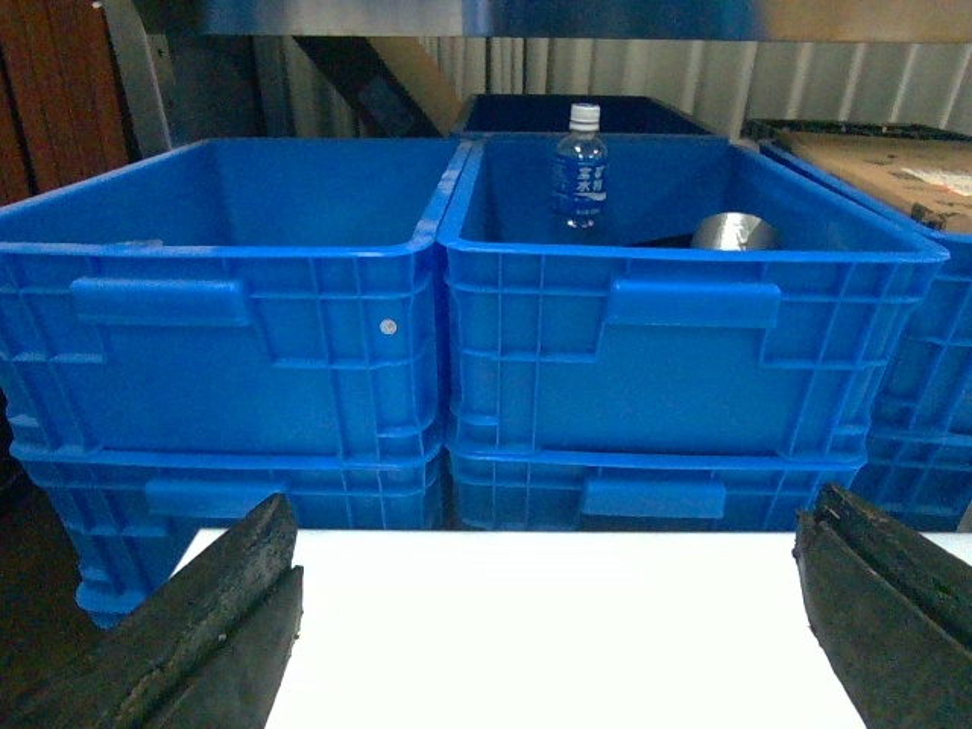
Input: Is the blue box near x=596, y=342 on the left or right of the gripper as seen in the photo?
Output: right
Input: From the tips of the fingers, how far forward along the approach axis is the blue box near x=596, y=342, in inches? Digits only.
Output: 11.0
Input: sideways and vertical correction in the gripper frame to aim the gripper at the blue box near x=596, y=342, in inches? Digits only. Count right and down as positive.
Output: (2.3, 4.4)
